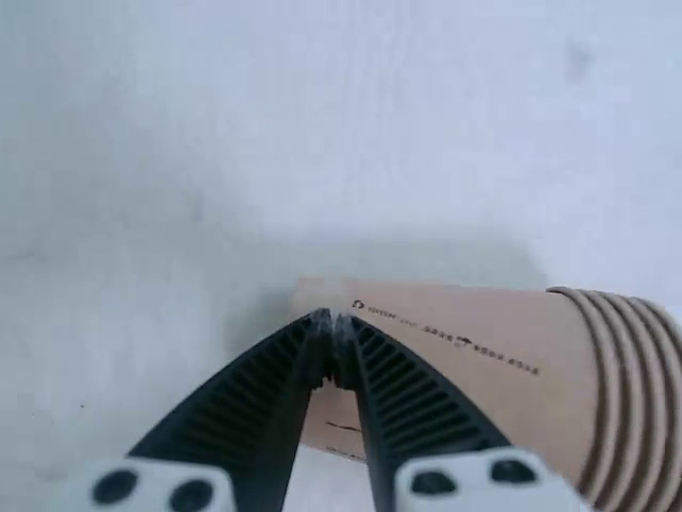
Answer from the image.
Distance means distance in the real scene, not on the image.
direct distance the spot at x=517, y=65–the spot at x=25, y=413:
22.6 cm.
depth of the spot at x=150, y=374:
18.0 cm.
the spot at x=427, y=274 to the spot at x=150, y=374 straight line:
11.1 cm.
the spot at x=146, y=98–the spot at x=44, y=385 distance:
11.0 cm.
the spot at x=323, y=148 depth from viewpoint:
18.1 cm.
